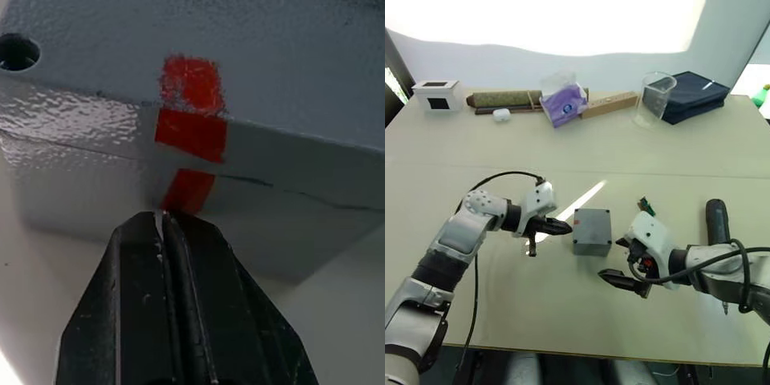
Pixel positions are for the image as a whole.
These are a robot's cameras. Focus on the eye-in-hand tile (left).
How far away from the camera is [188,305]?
71 millimetres

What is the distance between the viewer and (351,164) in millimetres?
78

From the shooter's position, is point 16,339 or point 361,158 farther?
point 16,339

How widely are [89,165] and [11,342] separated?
45 millimetres

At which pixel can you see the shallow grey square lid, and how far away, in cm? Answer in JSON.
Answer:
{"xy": [238, 11], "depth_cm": 8.3}

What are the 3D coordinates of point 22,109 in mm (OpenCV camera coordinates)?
(-26, -12, 72)

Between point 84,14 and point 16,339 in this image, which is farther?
point 16,339

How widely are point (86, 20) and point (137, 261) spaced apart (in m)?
0.039

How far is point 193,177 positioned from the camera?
0.085 meters

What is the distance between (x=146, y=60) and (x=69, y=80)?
0.47 inches

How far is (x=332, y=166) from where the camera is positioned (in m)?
0.079

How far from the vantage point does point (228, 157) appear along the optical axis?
0.260ft

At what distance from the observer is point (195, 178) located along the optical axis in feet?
0.279

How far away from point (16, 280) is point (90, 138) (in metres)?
0.047

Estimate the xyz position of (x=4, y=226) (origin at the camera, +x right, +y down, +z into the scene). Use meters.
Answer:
(-0.044, 0.008, 0.112)

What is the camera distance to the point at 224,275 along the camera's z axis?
78 mm

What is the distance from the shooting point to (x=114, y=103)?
7.0cm
